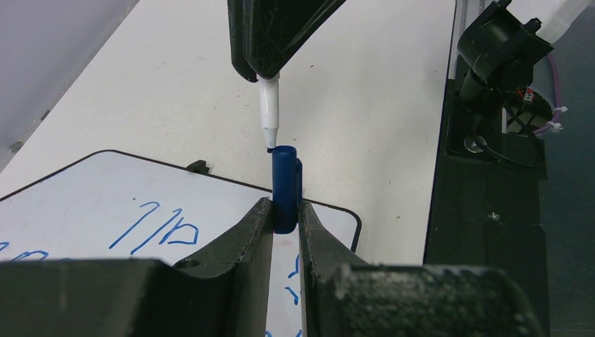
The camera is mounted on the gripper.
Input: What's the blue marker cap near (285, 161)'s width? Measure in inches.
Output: I'd put it at 0.5 in.
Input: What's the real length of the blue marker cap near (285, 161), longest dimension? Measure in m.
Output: 0.041 m or so.
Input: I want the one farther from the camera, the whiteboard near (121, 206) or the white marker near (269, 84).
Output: It would be the whiteboard.
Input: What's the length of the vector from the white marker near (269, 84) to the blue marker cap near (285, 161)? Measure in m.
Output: I get 0.034 m.
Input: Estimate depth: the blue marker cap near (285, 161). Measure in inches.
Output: Depth: 5.3 in.
